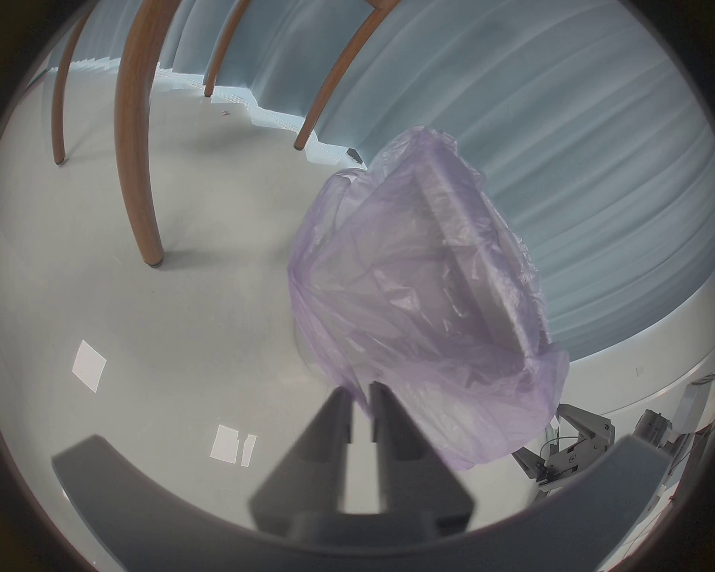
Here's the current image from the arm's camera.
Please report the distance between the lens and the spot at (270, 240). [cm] 28.8
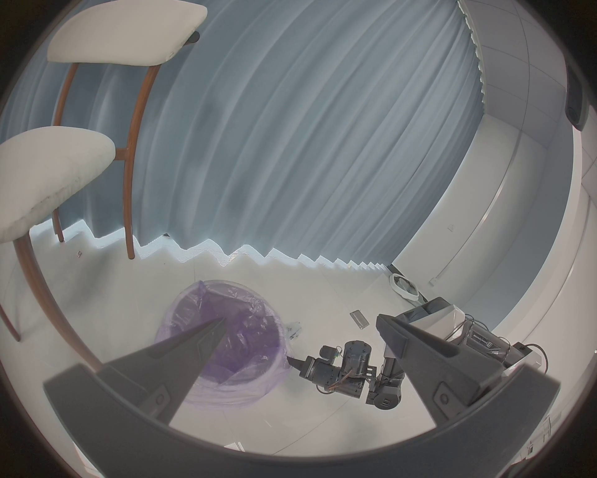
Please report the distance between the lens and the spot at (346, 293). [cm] 104.9
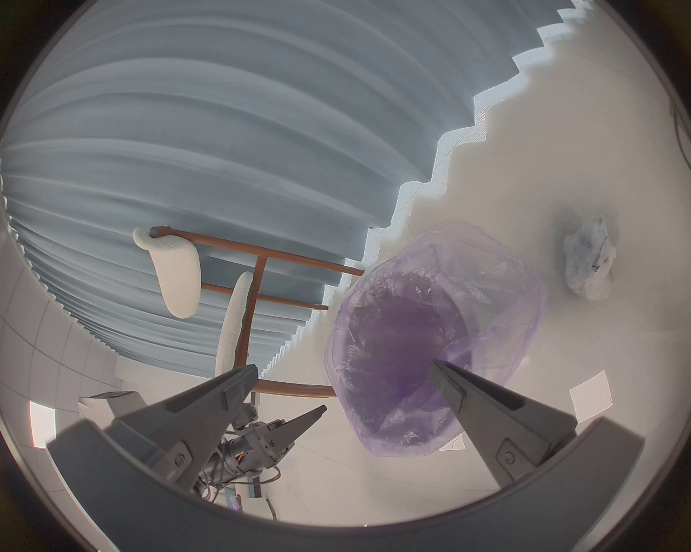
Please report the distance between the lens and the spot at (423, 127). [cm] 43.2
